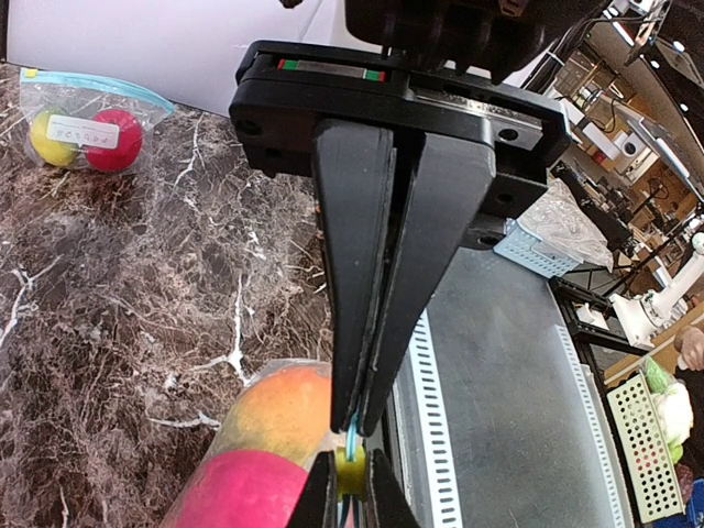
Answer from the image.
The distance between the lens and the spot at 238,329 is 35.5 cm.
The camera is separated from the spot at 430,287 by 8.8 cm.
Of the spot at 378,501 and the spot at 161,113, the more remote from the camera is the spot at 161,113.
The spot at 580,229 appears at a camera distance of 72.8 cm.
